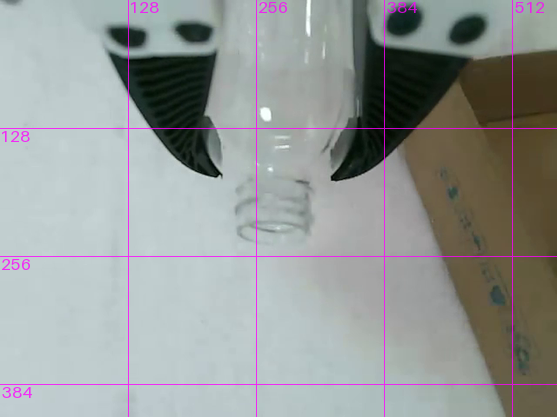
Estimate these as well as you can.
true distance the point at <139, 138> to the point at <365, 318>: 14 cm
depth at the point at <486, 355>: 17 cm
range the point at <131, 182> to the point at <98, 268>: 4 cm
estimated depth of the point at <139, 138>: 20 cm
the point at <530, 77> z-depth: 20 cm
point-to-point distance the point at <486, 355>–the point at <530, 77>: 14 cm
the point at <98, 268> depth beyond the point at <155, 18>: 10 cm
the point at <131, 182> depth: 19 cm
